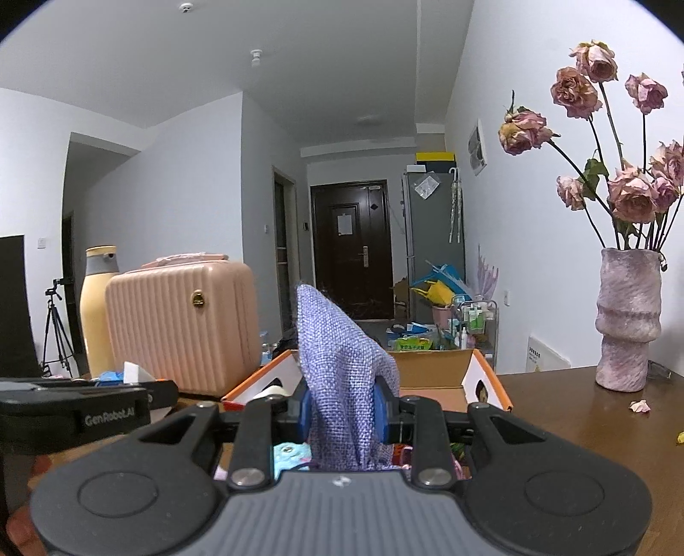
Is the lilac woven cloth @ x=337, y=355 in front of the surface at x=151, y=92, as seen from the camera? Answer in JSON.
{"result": true}
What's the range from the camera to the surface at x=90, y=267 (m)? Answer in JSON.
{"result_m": 0.555}
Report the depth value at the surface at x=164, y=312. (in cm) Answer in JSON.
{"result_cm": 49.1}
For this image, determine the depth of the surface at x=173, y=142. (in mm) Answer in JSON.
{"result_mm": 2649}
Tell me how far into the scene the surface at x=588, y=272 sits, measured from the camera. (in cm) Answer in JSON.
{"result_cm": 79.1}
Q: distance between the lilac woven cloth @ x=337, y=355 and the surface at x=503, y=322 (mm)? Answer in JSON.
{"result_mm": 1905}
